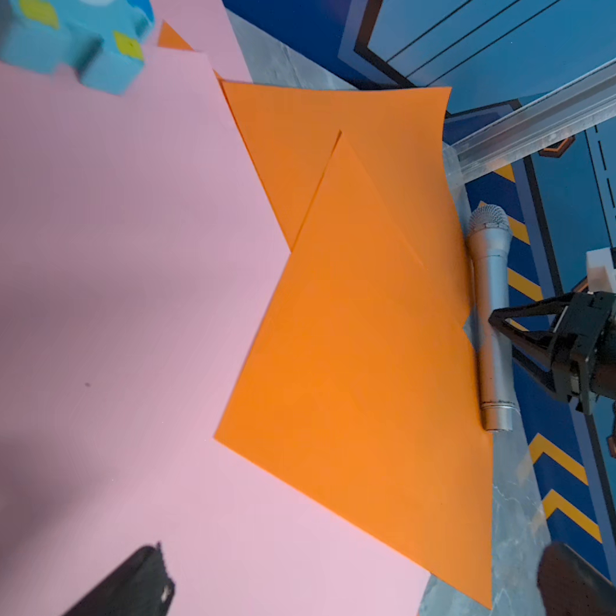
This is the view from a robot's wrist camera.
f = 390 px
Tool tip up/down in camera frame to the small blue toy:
up
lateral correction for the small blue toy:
left
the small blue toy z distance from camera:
116 millimetres
